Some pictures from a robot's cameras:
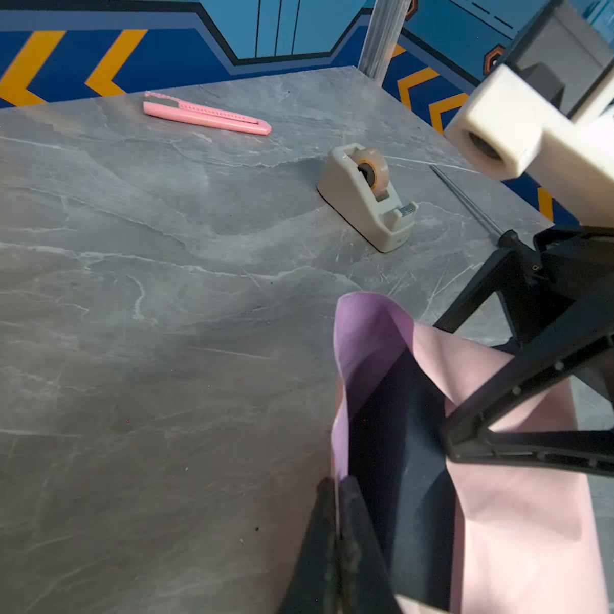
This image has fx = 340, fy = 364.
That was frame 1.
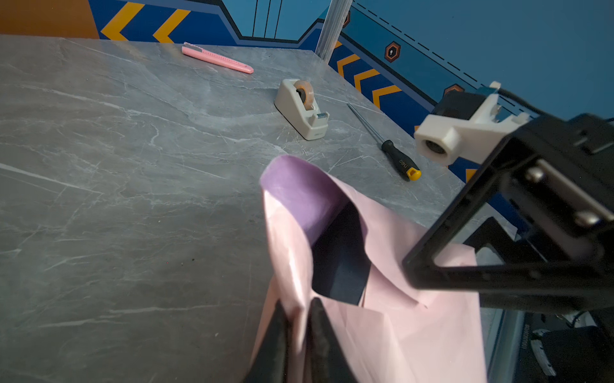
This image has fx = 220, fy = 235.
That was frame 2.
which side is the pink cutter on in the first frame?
left
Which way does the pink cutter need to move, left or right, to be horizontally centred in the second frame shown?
right
